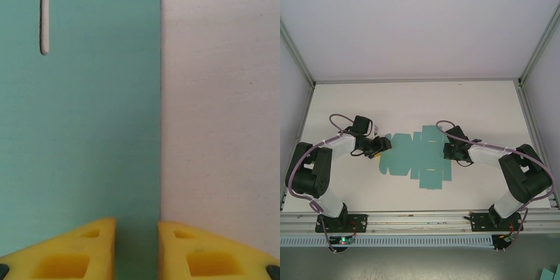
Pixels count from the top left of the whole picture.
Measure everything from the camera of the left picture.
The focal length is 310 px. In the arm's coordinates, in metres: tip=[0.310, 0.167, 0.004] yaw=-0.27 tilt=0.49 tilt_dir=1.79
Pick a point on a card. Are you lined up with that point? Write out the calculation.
Card: pixel (1, 161)
Spot straight below the gripper: (138, 230)
Offset right in the picture ≈ -0.037 m
Offset up in the picture ≈ 0.022 m
Picture right, in the arm's axes = (cos(yaw), sin(yaw)) = (cos(-0.27), sin(-0.27)) = (0.964, -0.267)
Picture up, in the arm's axes = (-sin(yaw), cos(yaw)) = (0.267, 0.964)
Move = offset right × picture right + offset up × picture up = -0.037 × (0.964, -0.267) + 0.022 × (0.267, 0.964) = (-0.030, 0.031) m
New position = tip + move = (0.310, 0.167) + (-0.030, 0.031) = (0.280, 0.198) m
Length of the move = √((-0.030)² + 0.031²) = 0.043 m
Lined up (within 0.02 m)? 0.043 ≥ 0.02, so no
